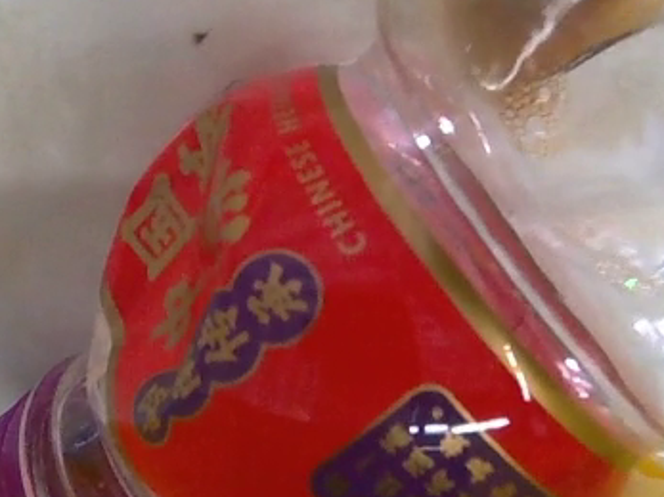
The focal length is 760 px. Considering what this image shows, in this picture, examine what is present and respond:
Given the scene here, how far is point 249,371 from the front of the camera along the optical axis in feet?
0.21

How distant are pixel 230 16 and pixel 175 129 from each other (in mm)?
17

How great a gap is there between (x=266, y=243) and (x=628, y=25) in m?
0.07

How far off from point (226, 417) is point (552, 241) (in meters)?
0.07

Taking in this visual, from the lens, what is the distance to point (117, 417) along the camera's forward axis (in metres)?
0.07

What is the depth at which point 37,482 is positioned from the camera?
8.1 centimetres

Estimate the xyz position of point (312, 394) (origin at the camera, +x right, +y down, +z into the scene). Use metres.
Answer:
(-0.002, 0.012, 0.063)

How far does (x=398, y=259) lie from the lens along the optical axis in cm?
6.4

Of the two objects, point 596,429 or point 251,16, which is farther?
point 251,16

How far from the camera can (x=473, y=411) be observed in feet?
0.21

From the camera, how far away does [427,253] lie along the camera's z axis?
64 mm

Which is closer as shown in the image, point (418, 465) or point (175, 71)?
point (418, 465)

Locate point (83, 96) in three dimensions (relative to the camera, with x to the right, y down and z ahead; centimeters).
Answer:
(-3.2, -2.0, 9.4)

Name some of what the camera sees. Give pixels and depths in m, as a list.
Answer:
- red-label bottle (353, 371): 0.063 m

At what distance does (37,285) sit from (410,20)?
0.207 feet

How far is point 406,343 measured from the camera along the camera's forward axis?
0.06 metres

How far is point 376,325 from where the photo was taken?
63 mm
